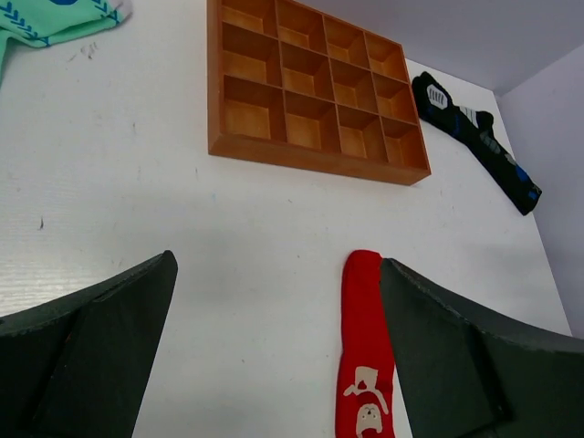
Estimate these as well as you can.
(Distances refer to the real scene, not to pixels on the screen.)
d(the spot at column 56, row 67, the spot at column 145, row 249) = 8.9in
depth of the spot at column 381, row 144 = 21.5in
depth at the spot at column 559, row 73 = 30.2in
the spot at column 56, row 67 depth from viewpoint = 15.4in
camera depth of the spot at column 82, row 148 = 14.8in
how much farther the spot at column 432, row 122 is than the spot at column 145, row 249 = 12.1in
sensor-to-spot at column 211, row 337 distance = 14.9in
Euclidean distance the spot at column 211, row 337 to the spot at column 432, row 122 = 22.2in
